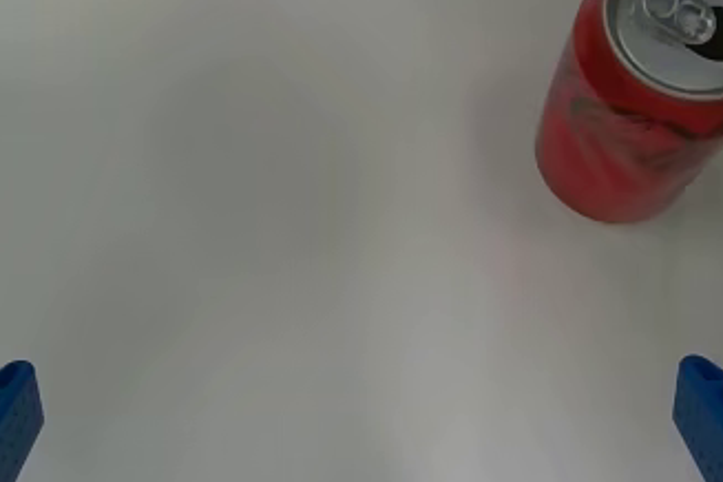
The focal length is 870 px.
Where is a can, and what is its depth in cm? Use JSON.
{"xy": [655, 67], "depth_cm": 26.0}
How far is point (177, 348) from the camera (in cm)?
35.5
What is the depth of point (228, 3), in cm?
41.5
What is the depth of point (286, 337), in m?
0.355
